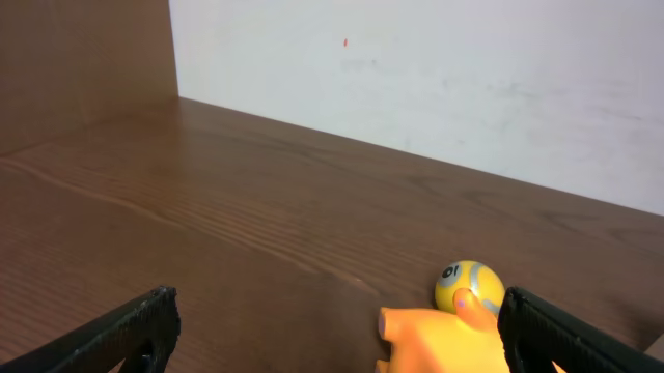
(1) To have my jaws aim straight at the toy @ [446, 342], which way in my camera view: up or down?
Solution: It's down.
(2) How far ahead of the fingertips is the toy @ [446, 342], measured along the gripper's pointing direction? In millimeters, please.
Solution: 77 millimetres more.
(3) How much left-right adjustment before the fingers are lined up with the toy @ [446, 342]? In millimeters, please.
Solution: From here, 71 millimetres to the right.
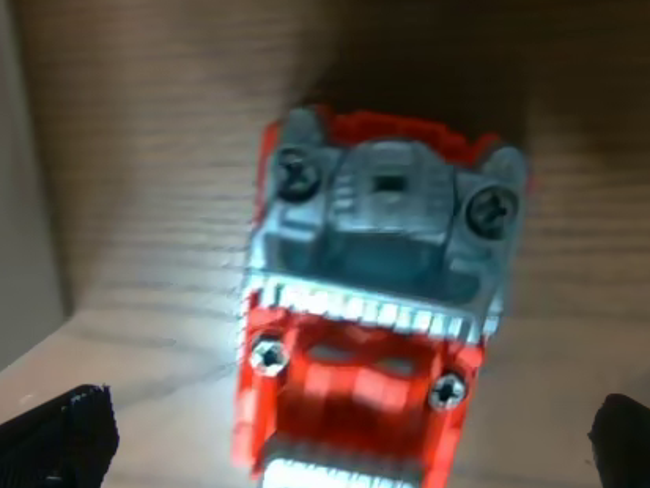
(4) To have my jaws aim straight at the truck @ [376, 310], which way in my camera view: up or down?
Solution: It's up.
(5) How far ahead of the fingertips is the truck @ [376, 310], measured along the gripper's pointing direction? In millimeters, please.
Solution: 17 millimetres more.
(6) How much left-right adjustment before the fingers are lined up with the truck @ [376, 310]? In millimeters, please.
Solution: From here, 6 millimetres to the right.
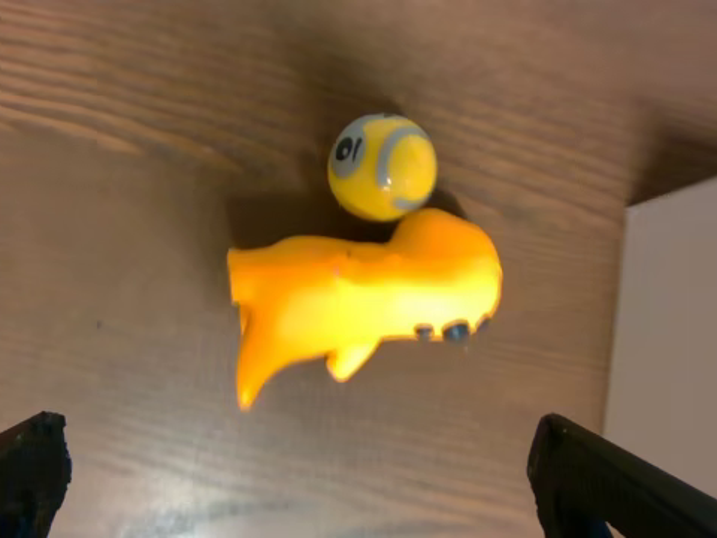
(7) To have my jaws aim straight at the yellow ball @ [383, 165], which way in my camera view: up or down?
Solution: It's up.
(8) How far ahead of the fingertips is the container @ [699, 344], measured along the gripper's pointing direction? In millimeters, please.
Solution: 121 millimetres more.
(9) How much left-right adjustment before the fingers are lined up with the yellow toy @ [363, 299]? In millimeters, please.
Solution: From here, 33 millimetres to the right.
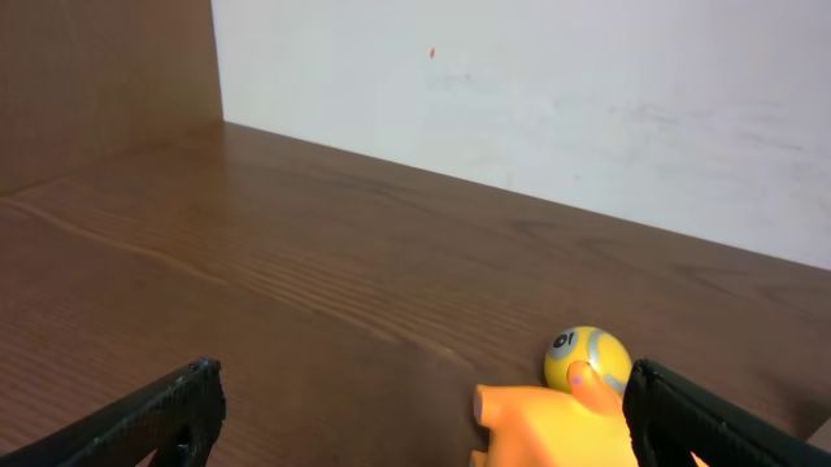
(10) To have my jaws aim straight at the orange toy @ [558, 422], which way in my camera view: up or down?
Solution: It's down.
(11) How far ahead of the fingertips is the orange toy @ [558, 422], measured along the gripper's pointing direction? In millimeters, please.
Solution: 80 millimetres more.
(12) How much left-right adjustment before the fingers are lined up with the orange toy @ [558, 422]? In millimeters, please.
Solution: From here, 72 millimetres to the right.
